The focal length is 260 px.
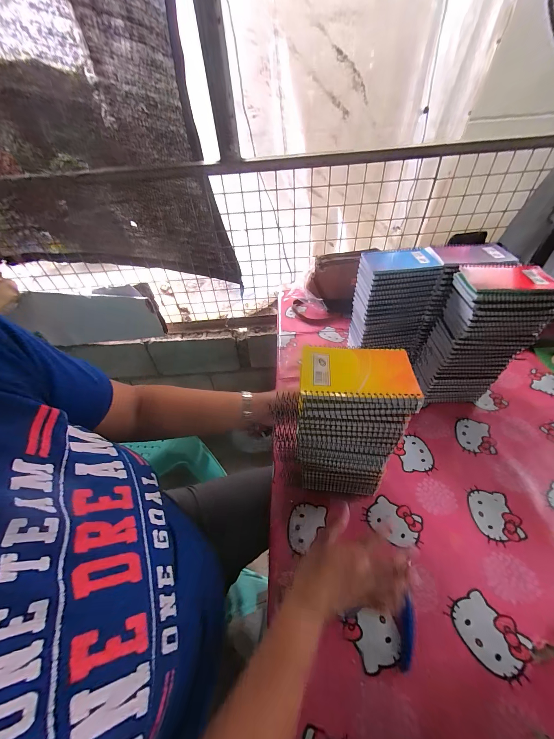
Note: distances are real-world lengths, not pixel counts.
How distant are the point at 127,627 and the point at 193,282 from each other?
102.1 centimetres

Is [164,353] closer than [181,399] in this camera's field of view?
No

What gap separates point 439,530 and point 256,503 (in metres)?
0.33

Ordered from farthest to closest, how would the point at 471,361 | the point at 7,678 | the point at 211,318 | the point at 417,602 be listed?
the point at 211,318 > the point at 471,361 > the point at 417,602 > the point at 7,678

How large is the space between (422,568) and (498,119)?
8.368 ft

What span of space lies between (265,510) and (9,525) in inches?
17.24

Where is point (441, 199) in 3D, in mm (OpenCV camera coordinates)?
(543, -559, 863)

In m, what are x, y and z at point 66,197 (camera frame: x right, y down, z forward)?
(-0.650, -0.532, 0.810)

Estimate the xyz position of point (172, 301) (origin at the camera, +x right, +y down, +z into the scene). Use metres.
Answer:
(-0.431, -0.282, 1.084)

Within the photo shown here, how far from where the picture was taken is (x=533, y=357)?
68.2 centimetres

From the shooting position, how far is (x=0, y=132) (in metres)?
0.70

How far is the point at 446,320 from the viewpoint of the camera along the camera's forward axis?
0.53 meters

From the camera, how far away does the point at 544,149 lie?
774 mm

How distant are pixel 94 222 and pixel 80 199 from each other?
0.221ft

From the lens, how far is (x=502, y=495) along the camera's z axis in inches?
18.41

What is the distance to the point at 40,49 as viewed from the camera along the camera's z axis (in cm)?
63.7

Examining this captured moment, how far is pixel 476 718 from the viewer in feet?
1.00

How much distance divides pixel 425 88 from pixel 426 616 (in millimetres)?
2054

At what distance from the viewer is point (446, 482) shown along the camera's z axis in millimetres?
491

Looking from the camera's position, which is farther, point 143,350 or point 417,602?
point 143,350

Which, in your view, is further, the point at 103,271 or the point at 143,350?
the point at 143,350

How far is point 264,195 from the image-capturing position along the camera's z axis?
83.3 centimetres

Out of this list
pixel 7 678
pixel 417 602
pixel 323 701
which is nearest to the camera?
pixel 7 678
